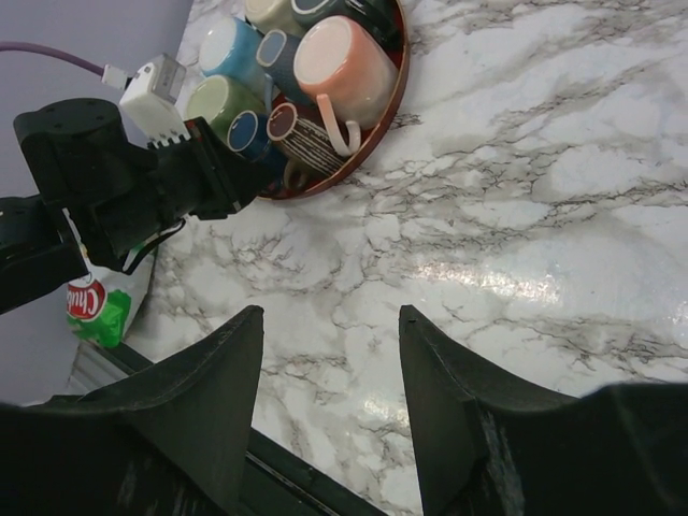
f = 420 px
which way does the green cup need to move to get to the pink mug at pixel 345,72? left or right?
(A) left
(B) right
B
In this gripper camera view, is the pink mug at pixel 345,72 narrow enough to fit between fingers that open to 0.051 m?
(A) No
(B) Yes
A
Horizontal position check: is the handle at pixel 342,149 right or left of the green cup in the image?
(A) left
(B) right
B
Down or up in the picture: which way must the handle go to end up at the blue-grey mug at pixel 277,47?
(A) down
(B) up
B
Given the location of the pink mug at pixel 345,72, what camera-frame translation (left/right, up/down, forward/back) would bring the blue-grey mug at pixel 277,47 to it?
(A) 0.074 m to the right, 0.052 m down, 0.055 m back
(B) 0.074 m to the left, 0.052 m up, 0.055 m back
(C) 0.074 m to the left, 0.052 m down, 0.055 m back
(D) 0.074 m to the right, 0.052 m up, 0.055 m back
A
